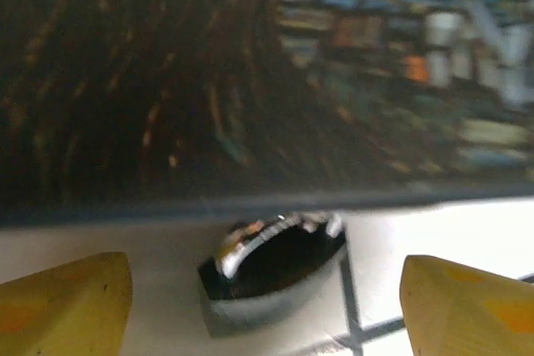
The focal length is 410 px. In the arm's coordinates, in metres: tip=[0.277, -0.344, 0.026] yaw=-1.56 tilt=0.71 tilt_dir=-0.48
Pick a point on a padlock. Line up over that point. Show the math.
Padlock: at (271, 273)
Spot straight below the gripper: (266, 275)
Gap right in the image ≈ -0.003 m
Gap up in the image ≈ 0.002 m
Image right, in the arm's axes = (cos(yaw), sin(yaw)) = (cos(-1.56), sin(-1.56)) = (0.011, -1.000)
Image up, in the arm's axes = (-sin(yaw), cos(yaw)) = (1.000, 0.011)
Move = gap right · image right + gap up · image up = -0.003 · (0.011, -1.000) + 0.002 · (1.000, 0.011) = (0.002, 0.003) m
New position = tip + move = (0.277, -0.344) + (0.002, 0.003) = (0.279, -0.341) m
Length of the move = √(0.002² + 0.003²) = 0.004 m
Lined up before the move (within 0.02 m)? 0.004 < 0.02, so yes
